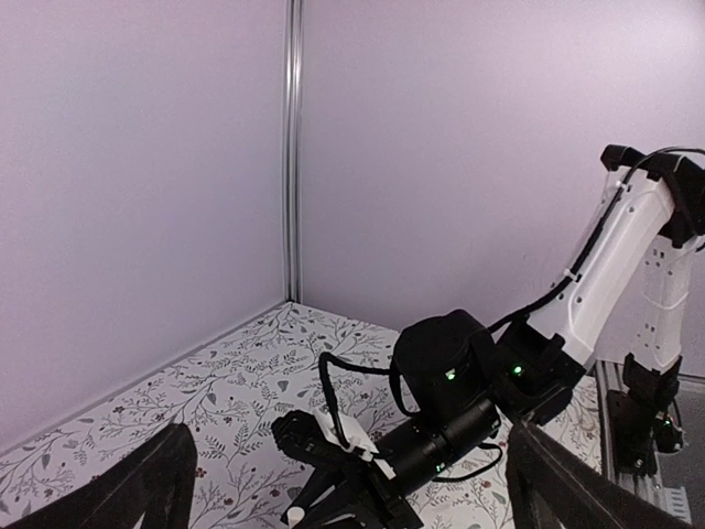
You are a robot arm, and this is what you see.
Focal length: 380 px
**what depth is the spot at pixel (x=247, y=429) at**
About 48.0 cm.

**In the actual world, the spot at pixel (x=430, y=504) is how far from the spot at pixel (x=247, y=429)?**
About 26.7 cm.

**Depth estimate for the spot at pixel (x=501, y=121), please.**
About 62.4 cm.

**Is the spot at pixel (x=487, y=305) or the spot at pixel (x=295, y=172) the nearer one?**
The spot at pixel (x=487, y=305).

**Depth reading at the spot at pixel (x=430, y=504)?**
About 36.5 cm.

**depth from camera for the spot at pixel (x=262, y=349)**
About 68.7 cm.

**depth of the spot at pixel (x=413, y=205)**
About 75.3 cm.

